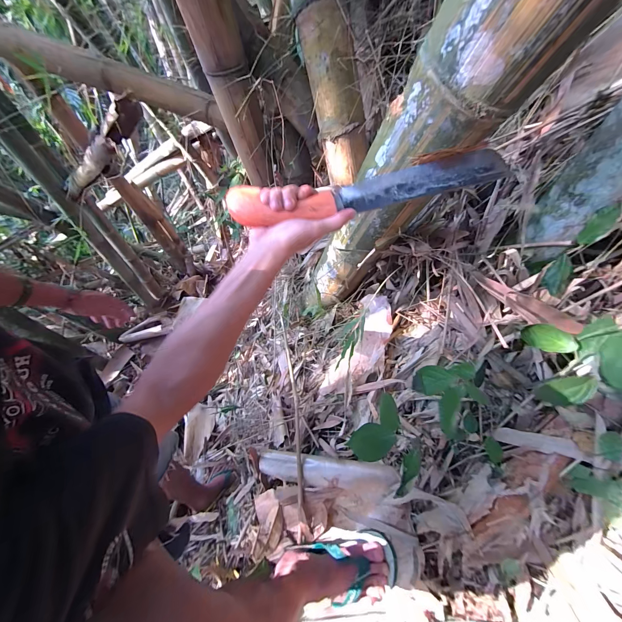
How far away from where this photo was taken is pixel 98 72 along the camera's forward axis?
1126 mm

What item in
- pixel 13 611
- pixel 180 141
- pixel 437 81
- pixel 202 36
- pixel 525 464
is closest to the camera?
pixel 13 611

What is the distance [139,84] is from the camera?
117.5 cm

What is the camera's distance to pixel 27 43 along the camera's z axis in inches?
40.37

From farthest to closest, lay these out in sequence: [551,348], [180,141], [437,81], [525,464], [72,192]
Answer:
[180,141] > [72,192] > [525,464] > [551,348] > [437,81]

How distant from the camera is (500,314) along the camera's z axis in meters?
0.547

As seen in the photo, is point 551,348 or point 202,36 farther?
point 202,36

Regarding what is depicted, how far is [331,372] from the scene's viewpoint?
882 millimetres

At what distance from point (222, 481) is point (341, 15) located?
1623 millimetres

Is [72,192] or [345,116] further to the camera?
[72,192]

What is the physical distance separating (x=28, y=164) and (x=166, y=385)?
2.353m

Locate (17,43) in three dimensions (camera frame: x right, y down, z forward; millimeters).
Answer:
(-1107, -1008, 1011)

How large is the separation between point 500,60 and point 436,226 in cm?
36.9

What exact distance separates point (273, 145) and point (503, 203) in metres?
0.845

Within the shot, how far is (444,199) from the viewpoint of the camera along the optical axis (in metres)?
0.620

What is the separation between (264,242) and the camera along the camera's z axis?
0.359 metres

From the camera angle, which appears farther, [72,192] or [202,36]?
[72,192]

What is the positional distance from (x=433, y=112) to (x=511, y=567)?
699 millimetres

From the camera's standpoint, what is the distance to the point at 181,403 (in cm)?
33.6

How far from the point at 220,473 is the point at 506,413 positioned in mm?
1129

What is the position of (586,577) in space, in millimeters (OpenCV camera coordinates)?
(423, 409, 412)

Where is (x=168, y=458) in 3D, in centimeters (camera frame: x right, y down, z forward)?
(-40.8, 42.2, 76.7)

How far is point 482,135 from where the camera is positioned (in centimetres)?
34.1
